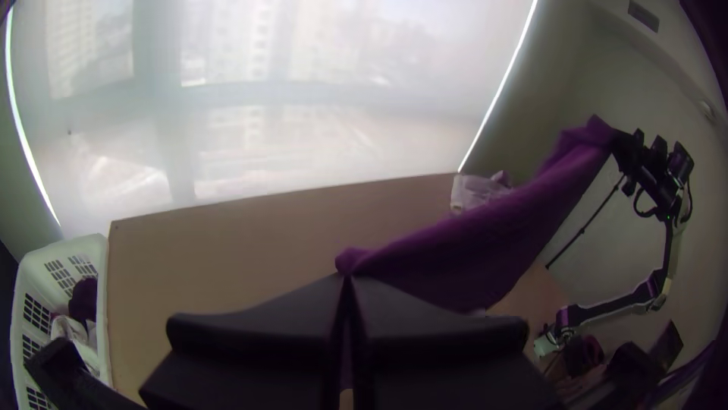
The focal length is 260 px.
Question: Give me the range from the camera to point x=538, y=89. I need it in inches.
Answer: Point x=538, y=89 has a depth from the camera of 33.9 in.

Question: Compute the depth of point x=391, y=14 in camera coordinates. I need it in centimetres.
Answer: The z-distance from the camera to point x=391, y=14 is 61.4 cm.

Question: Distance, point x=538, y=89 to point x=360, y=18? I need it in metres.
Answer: The segment joining point x=538, y=89 and point x=360, y=18 has a length of 0.880 m.

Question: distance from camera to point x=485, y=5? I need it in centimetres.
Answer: Point x=485, y=5 lies at roughly 65.4 cm from the camera.

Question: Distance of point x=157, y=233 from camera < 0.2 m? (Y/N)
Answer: N.

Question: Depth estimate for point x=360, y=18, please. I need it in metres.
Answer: Point x=360, y=18 appears at a camera distance of 0.599 m.

